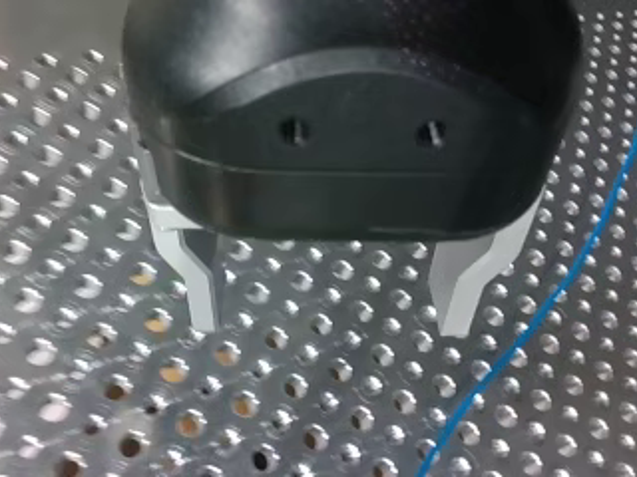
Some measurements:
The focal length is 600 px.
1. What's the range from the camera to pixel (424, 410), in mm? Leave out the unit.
235
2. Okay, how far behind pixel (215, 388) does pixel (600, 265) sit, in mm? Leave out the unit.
81
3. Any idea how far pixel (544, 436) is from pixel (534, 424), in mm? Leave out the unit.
6
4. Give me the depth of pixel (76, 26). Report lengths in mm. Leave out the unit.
271
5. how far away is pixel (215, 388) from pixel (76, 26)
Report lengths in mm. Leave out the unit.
174
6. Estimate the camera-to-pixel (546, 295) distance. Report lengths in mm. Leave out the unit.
278
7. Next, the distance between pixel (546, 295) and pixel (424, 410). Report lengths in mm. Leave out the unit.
86
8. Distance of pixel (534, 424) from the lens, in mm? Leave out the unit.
246
